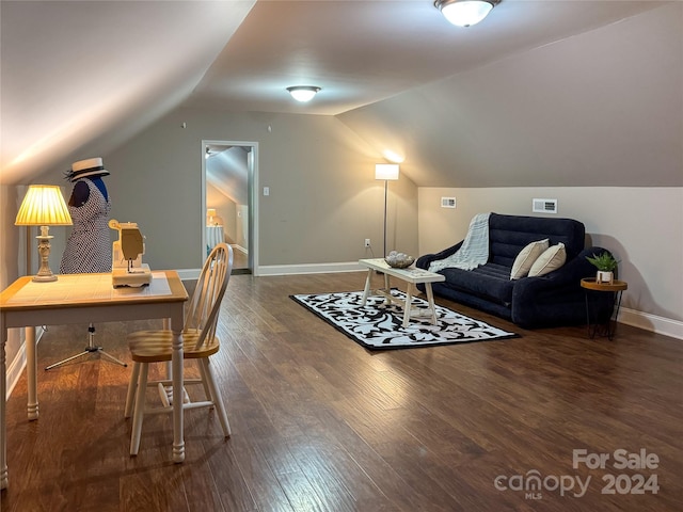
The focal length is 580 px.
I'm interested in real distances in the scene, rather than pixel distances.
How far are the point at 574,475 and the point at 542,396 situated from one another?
36.7 inches

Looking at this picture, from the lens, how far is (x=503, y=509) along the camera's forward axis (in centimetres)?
218

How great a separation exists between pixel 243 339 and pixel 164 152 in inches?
144

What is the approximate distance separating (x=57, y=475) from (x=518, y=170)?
5.16 metres

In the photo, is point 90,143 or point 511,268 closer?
point 90,143

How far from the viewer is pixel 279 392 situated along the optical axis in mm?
3406

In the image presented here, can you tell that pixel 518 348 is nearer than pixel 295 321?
Yes

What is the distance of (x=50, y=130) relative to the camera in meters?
2.64

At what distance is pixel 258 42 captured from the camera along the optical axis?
13.4 ft

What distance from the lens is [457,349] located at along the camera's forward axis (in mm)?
4305

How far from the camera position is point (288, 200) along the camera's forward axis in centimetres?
793

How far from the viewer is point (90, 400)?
3221mm

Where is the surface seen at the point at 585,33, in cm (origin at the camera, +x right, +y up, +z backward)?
(161, 147, -383)

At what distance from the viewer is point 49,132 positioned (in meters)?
2.67

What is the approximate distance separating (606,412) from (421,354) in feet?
4.46

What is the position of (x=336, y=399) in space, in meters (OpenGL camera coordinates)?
(-0.03, -0.81, -3.29)

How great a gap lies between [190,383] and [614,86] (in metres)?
3.54

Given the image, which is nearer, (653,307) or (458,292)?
(653,307)

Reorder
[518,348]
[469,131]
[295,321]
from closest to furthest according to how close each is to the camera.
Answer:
[518,348] < [295,321] < [469,131]

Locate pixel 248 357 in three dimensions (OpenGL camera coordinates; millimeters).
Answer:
(-655, -715, -4066)

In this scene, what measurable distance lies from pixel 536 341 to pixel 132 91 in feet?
11.1

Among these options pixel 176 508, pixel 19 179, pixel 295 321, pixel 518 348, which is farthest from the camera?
pixel 295 321

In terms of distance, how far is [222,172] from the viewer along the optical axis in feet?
33.2
